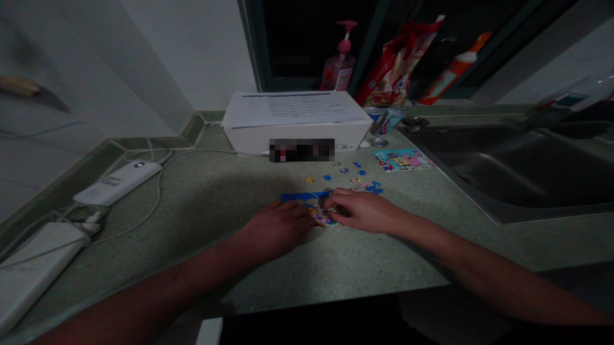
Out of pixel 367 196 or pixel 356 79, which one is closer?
pixel 367 196

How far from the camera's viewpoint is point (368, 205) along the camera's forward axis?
249 millimetres

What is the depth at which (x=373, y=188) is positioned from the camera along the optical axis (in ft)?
1.221

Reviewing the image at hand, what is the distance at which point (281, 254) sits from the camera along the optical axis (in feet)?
0.730

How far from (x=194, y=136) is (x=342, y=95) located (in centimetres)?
47.7

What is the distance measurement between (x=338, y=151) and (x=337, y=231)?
0.284 m

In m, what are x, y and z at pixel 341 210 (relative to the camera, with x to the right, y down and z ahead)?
(0.073, 0.106, 0.325)

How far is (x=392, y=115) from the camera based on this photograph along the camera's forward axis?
0.455 m

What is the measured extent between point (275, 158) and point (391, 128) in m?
0.378

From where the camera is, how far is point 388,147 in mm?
489

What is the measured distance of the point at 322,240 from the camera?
0.923ft

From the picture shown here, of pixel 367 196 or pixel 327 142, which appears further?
pixel 327 142

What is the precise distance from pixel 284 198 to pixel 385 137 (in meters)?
0.430

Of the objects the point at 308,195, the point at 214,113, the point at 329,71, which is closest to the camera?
the point at 308,195

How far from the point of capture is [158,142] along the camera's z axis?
1.253 ft

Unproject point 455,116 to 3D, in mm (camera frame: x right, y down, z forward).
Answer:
(603, -303, 650)

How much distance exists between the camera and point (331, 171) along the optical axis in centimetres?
40.2

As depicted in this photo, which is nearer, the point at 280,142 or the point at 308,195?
the point at 308,195

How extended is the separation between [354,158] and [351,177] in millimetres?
89

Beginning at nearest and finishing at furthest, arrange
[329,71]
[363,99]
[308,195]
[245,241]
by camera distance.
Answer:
[245,241] → [308,195] → [329,71] → [363,99]

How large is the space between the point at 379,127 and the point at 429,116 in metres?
0.307

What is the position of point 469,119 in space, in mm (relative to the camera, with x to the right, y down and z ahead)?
(659, -286, 649)

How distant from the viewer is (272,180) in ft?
1.218
